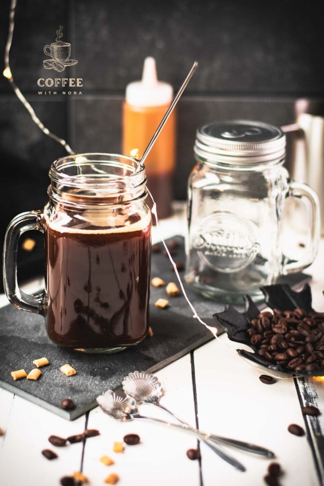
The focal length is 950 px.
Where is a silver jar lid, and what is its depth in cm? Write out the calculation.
Location: (240, 142)
Edges: (196, 141), (285, 142)
Apparent size = √((285 − 196)² + (142 − 141)²) = 89 px
True size ≈ 7.1 cm
Depth = focal length × true size / apparent size = 950 × 7.1 / 89 = 75.8 cm
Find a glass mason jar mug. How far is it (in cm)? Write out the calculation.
Location: (89, 254)
Edges: (87, 351), (93, 154)
Apparent size = √((93 − 87)² + (351 − 154)²) = 197 px
True size ≈ 14.1 cm
Depth = focal length × true size / apparent size = 950 × 14.1 / 197 = 68.0 cm
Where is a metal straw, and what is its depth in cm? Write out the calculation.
Location: (167, 115)
Edges: (135, 171), (196, 60)
Apparent size = √((196 − 135)² + (171 − 60)²) = 127 px
True size ≈ 9.0 cm
Depth = focal length × true size / apparent size = 950 × 9.0 / 127 = 67.3 cm
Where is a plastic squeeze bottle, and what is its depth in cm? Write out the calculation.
Location: (143, 130)
Edges: (145, 59), (163, 216)
Apparent size = √((163 − 145)² + (216 − 59)²) = 158 px
True size ≈ 15.3 cm
Depth = focal length × true size / apparent size = 950 × 15.3 / 158 = 92.0 cm
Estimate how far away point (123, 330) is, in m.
0.687
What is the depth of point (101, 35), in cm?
98.2
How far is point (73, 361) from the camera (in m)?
0.689
